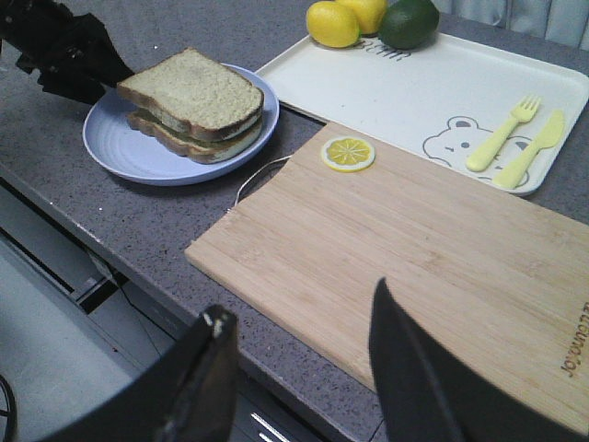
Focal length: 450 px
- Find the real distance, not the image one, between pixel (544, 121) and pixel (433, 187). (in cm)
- 19.5 cm.
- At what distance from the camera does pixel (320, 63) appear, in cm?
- 64.6 cm.
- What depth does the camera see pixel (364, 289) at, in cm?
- 37.5 cm.
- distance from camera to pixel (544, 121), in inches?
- 21.1 in.
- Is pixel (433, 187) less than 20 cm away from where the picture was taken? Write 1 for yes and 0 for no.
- 0
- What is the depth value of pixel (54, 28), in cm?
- 49.5 cm.
